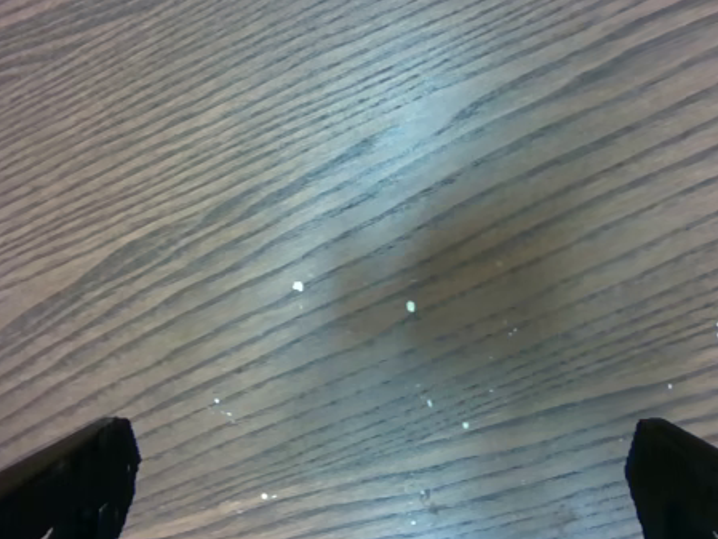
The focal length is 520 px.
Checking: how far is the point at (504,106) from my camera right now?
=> 18.7 centimetres
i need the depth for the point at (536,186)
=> 18.9 centimetres
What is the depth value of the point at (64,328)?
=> 22.8 centimetres
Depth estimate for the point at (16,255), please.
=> 22.6 centimetres
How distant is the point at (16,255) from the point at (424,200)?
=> 17.6 centimetres
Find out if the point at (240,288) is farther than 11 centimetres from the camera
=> yes
